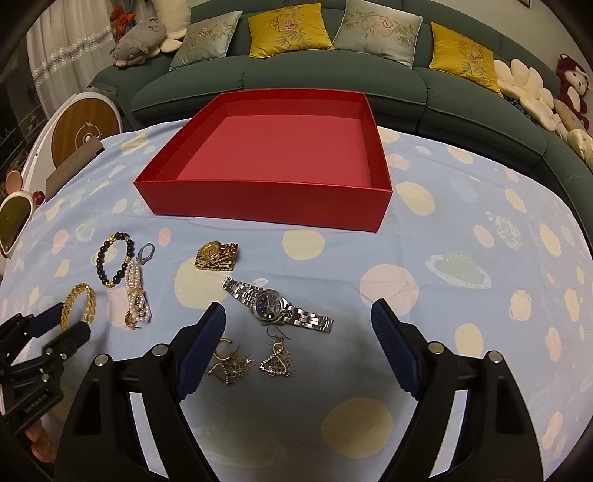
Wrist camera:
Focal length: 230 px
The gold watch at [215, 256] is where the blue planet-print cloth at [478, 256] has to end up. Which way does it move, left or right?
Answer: left
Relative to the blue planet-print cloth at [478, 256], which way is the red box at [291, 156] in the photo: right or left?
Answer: left
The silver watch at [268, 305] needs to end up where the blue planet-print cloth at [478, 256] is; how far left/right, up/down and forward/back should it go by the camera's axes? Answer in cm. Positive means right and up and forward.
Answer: [19.8, 2.9, 1.8]
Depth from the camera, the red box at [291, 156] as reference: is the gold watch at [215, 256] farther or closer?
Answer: closer
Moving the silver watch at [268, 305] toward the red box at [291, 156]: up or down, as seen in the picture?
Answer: up
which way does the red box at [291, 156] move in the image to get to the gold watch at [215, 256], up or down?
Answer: down
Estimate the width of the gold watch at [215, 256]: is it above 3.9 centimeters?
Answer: no
